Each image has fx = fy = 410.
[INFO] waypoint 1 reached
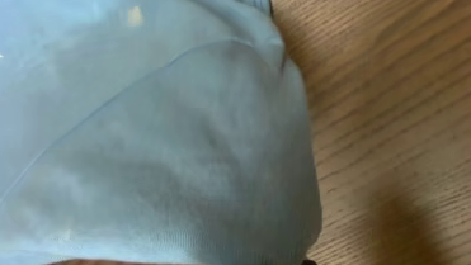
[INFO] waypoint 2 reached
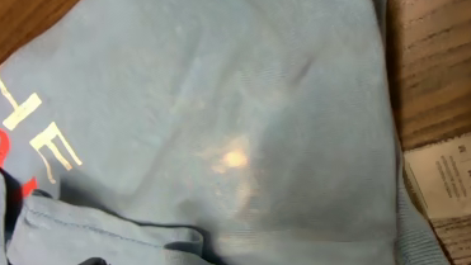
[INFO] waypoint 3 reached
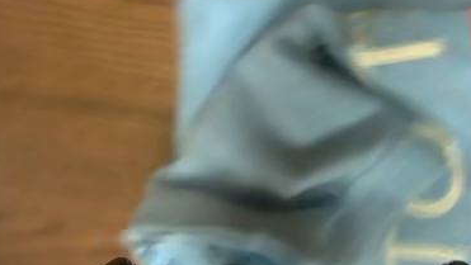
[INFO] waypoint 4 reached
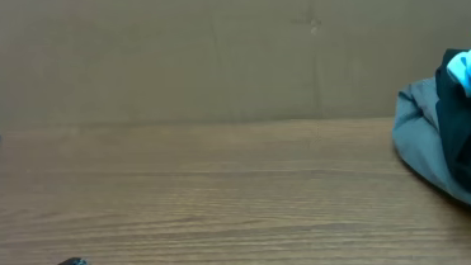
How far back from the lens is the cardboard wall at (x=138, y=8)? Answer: approx. 66.0 centimeters
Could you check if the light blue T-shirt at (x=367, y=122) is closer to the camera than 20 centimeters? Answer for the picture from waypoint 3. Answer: yes
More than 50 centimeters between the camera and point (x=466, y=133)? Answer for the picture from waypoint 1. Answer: no
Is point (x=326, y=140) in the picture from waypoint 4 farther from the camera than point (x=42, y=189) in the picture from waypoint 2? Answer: yes
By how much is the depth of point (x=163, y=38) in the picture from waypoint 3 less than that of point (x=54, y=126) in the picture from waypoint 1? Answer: 6.9 centimeters
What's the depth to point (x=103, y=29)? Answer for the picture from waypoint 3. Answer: approx. 24.0 centimeters
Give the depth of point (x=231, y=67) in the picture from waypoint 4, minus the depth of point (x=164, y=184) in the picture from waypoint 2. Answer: 48.6 centimeters
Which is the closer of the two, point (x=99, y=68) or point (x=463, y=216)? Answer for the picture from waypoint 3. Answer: point (x=463, y=216)
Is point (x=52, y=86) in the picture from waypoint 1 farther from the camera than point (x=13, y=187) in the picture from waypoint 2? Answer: yes
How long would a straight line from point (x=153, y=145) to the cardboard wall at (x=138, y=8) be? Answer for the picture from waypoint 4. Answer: approx. 21.4 centimeters
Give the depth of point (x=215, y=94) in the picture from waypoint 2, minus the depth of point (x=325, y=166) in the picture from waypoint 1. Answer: -12.7 centimeters
